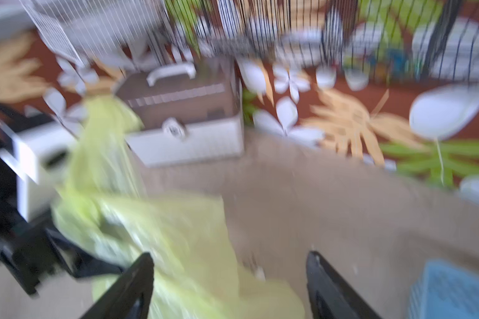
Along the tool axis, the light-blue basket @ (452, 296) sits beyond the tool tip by 11 centimetres.
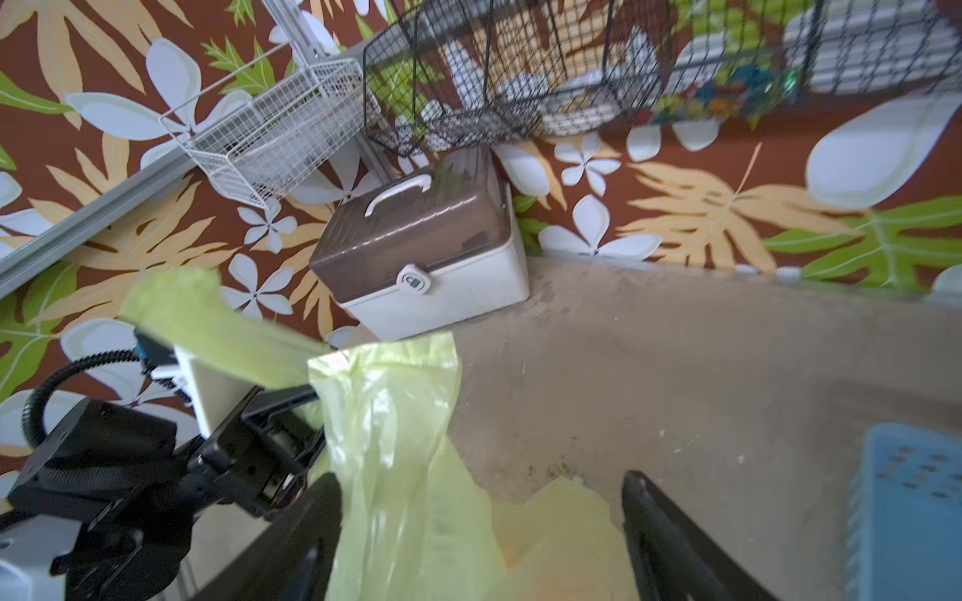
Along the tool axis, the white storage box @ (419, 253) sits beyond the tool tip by 42 centimetres.
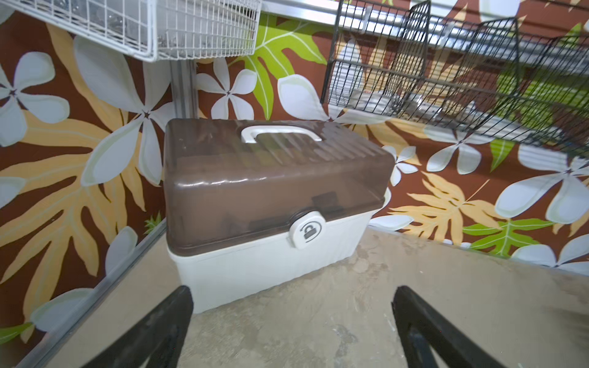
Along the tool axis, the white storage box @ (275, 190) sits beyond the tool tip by 14 centimetres.
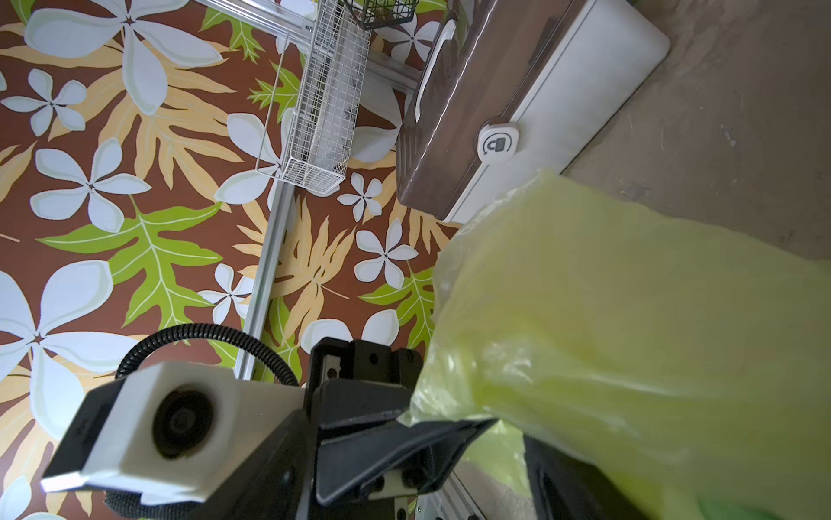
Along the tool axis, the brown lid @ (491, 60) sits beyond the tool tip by 31 centimetres.
